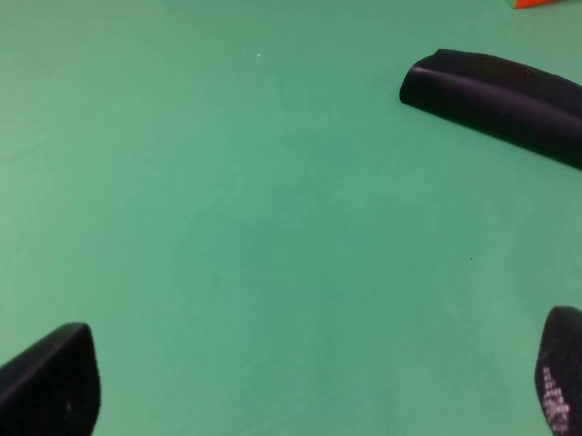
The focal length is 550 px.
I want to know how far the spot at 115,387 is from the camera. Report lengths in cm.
about 34 cm
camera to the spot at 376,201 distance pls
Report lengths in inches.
about 16 in
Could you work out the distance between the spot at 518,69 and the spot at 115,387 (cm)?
about 37 cm
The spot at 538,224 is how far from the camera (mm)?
about 395 mm
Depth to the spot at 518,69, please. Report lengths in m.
about 0.43 m
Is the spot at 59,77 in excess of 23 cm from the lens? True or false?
true
